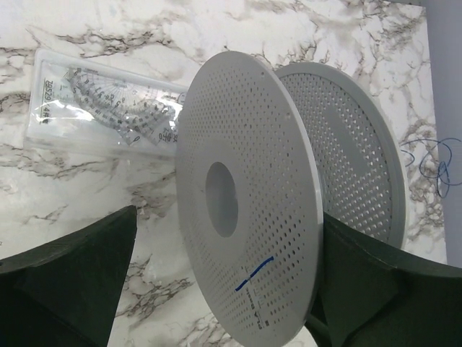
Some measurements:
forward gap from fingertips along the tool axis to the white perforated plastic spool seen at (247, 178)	2.4 cm
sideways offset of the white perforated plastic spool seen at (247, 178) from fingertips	1.5 cm to the right
